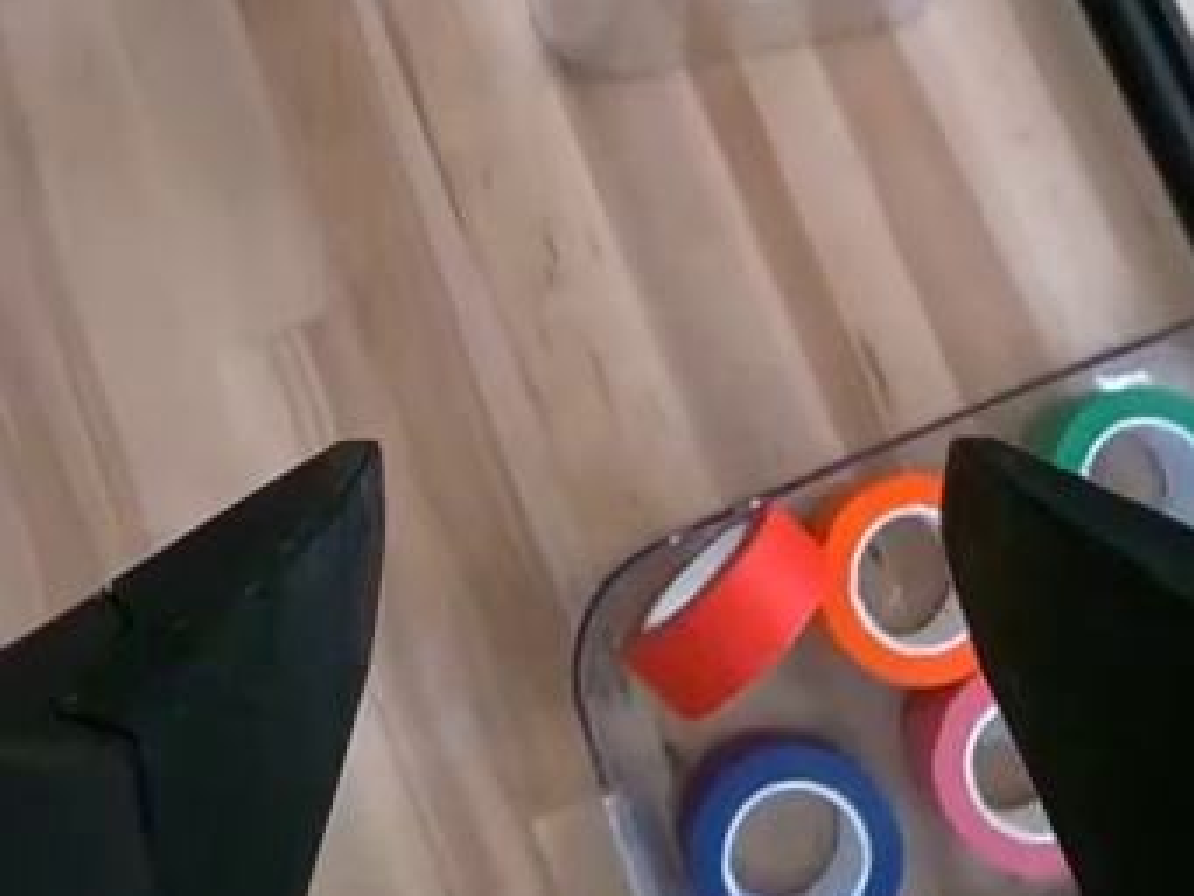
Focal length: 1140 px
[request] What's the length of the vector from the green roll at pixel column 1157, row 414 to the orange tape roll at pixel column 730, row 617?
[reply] 15.5 centimetres.
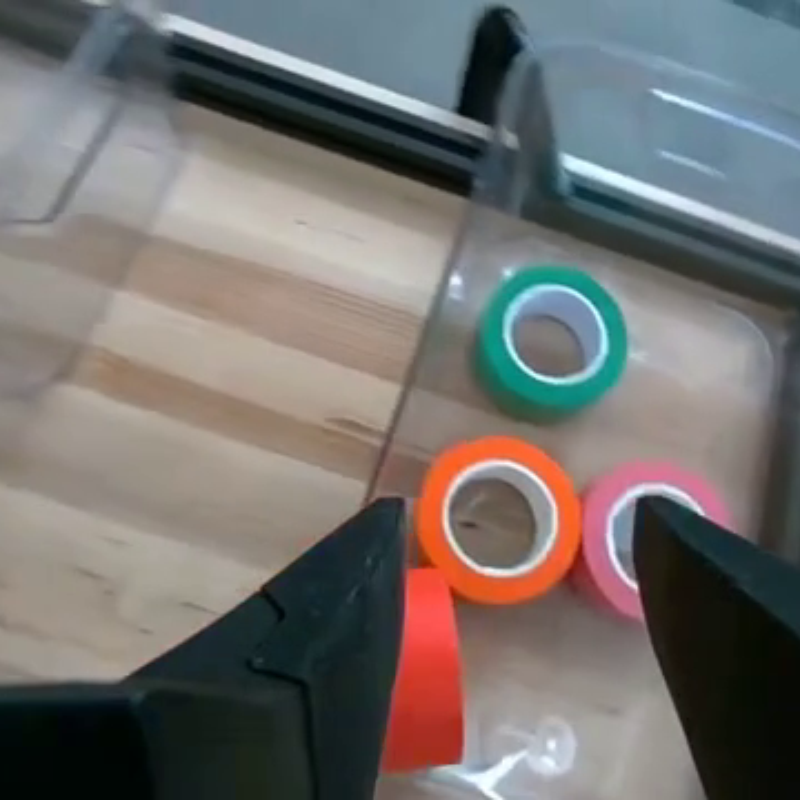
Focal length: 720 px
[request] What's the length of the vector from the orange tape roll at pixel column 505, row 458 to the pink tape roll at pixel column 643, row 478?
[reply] 5.5 centimetres.
